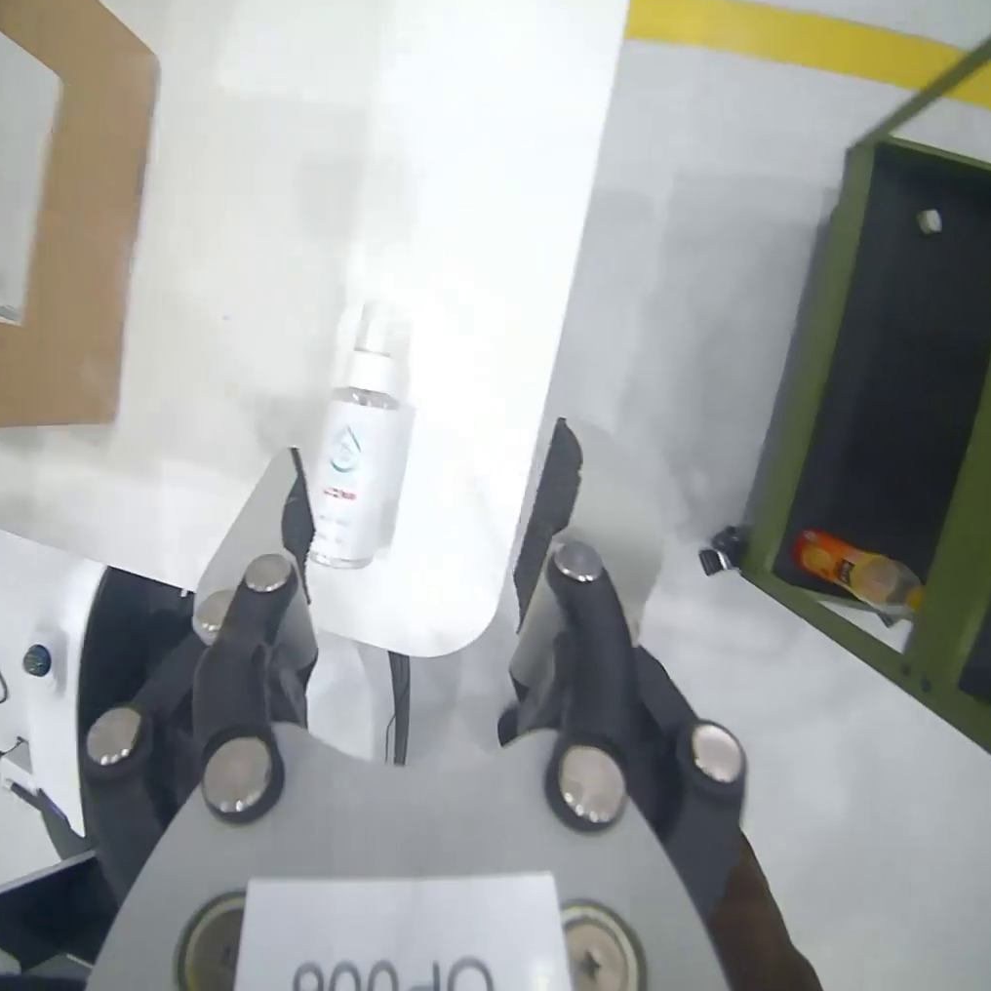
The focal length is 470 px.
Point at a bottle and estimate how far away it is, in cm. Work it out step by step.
Position in the image: (362, 420)
Opposite edges: (335, 567), (385, 313)
Size in the image = √((385 − 335)² + (567 − 313)²) = 259 px
Actual size ≈ 13.7 cm
Distance from the camera = focal length × actual size / size in the image = 470 × 13.7 / 259 = 24.9 cm
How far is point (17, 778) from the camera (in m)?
1.06
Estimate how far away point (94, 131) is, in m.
0.24
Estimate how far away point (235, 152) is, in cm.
27.4
